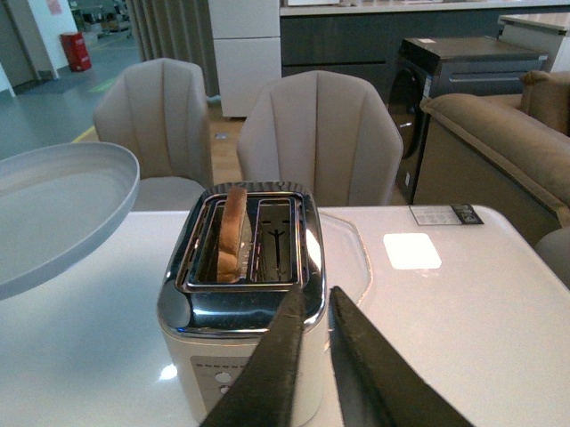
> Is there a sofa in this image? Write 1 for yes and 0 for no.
1
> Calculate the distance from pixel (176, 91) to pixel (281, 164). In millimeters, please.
549 mm.
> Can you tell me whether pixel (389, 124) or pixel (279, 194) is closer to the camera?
Pixel (279, 194).
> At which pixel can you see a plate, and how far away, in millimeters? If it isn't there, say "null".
(53, 213), 345 mm
